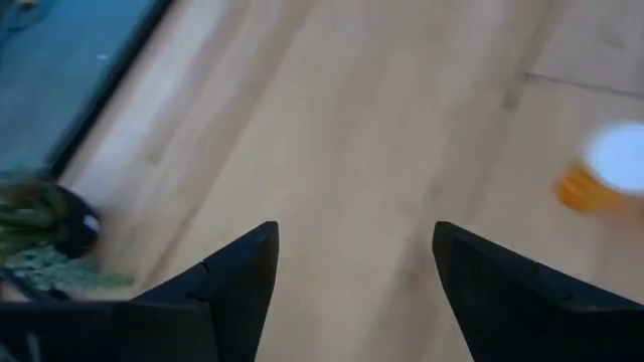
Turn this picture upside down. Is the white cap at (614, 155) then on the left or right of the plant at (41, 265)?
Answer: Left
If a lamp at the camera lit two equally pale objects, which would get more light, the white cap at (614, 155) or the plant?
Answer: The white cap
In image pixels, stepping by dx = x of the plant minus x of the white cap at (614, 155) moves you which way, right or left?
Answer: Left
If each object's y is its pixel distance from the top edge of the image, which is farther from zero, the white cap at (614, 155) or the plant?
Answer: The plant
